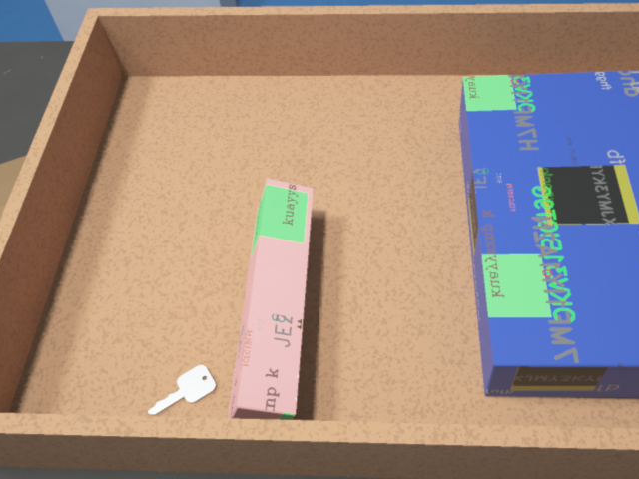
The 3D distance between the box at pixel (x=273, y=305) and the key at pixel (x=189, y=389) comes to 8.8 centimeters.
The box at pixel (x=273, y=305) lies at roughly 44.1 centimeters from the camera.
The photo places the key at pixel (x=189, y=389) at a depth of 45.8 centimeters.
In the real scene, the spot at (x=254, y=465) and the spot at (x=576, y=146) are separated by 33.7 centimeters, point to point.
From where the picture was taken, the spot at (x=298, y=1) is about 225.1 centimeters away.
